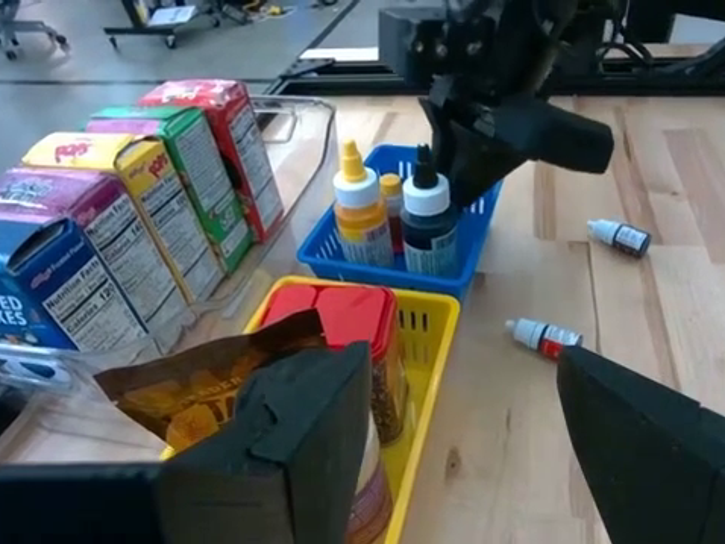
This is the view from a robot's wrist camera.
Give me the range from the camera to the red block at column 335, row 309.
238 millimeters from the camera.
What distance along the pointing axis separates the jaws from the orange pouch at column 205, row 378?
Around 65 millimeters to go.
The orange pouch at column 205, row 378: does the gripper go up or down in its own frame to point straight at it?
It's down.
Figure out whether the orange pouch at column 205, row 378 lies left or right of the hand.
Confirmed: left.
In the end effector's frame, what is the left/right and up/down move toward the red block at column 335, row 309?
Move 52 millimeters left and 41 millimeters down.
